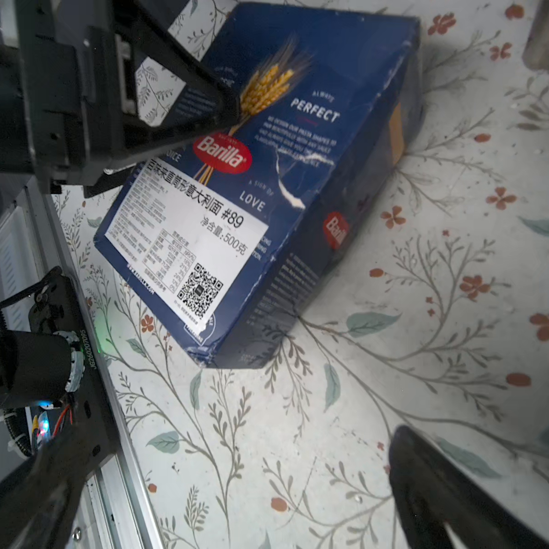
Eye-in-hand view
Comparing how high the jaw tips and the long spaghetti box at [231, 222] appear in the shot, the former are lower.
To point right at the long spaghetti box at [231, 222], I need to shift 2 mm to the left and 31 mm up.
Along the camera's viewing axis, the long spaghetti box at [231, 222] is 172 mm out.
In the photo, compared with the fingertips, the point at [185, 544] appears lower.
